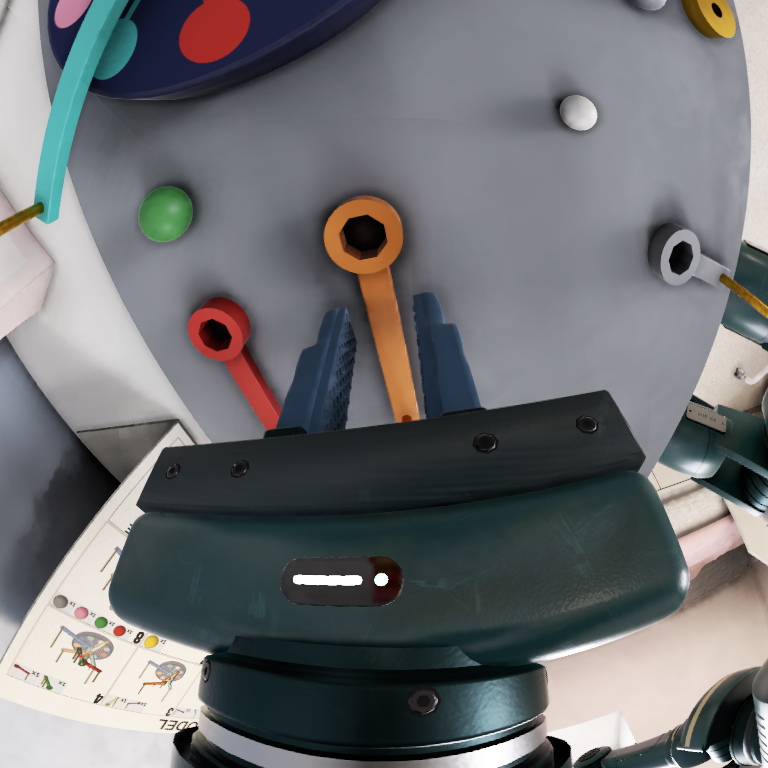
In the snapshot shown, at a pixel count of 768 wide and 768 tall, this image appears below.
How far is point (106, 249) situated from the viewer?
5.24 inches

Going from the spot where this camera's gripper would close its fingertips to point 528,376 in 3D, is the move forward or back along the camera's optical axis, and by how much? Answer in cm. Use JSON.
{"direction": "forward", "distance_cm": 3.6}

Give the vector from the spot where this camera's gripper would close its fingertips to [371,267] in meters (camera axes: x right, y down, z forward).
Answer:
(-0.005, -0.020, -0.014)

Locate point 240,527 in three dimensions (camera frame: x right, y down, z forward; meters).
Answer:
(-0.026, 0.026, 0.055)

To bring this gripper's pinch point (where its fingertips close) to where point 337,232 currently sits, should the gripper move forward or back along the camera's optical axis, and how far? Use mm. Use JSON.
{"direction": "back", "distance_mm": 24}

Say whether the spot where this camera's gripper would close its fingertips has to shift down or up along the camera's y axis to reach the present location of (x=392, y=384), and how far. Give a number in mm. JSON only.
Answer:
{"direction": "down", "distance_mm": 29}

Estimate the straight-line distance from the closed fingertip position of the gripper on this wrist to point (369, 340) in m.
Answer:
0.025

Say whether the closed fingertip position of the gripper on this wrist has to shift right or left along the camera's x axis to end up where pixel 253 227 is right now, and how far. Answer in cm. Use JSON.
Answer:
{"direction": "left", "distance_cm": 5.9}

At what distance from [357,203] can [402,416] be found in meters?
0.120

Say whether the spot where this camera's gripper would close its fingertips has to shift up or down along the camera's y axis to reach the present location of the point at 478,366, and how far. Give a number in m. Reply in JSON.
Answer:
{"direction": "down", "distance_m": 0.019}

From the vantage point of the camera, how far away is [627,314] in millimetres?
156

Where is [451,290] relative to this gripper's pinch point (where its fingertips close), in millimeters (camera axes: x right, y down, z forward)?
(32, -15, 4)

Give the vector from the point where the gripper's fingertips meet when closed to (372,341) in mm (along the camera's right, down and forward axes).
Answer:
(-6, 7, 24)

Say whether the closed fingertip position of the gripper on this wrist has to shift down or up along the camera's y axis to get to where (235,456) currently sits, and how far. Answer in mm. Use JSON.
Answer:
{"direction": "down", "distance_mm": 45}

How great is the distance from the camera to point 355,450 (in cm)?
6.5

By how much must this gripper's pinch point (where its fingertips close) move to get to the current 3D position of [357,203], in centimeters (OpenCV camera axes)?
(-1.0, -4.1, -3.2)

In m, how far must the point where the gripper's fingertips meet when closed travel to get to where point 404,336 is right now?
0.024

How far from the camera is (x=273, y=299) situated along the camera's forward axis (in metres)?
0.158
